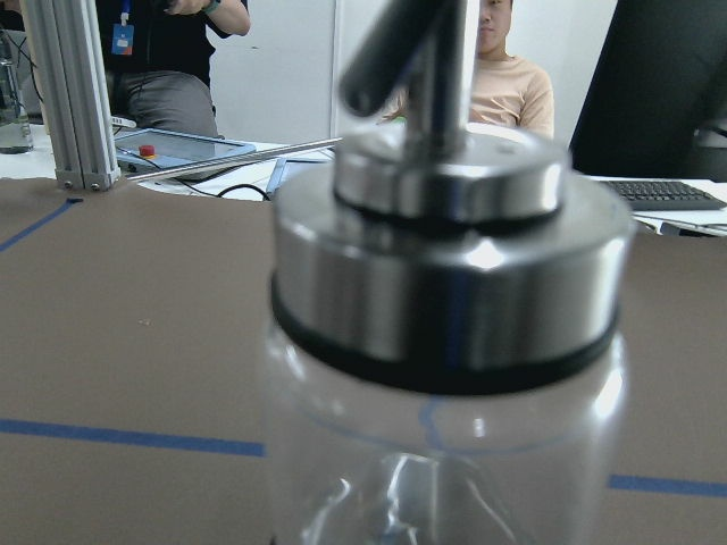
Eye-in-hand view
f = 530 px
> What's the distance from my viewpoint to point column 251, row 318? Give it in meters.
About 0.423m.
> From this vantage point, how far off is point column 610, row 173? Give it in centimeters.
75.2cm from the camera.
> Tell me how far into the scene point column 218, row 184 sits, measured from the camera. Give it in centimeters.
The camera is 97.4cm from point column 218, row 184.
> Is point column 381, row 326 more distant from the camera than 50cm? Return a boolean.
False
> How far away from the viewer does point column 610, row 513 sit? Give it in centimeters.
About 28.1cm from the camera.
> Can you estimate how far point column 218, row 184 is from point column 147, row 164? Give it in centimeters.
roughly 13.9cm
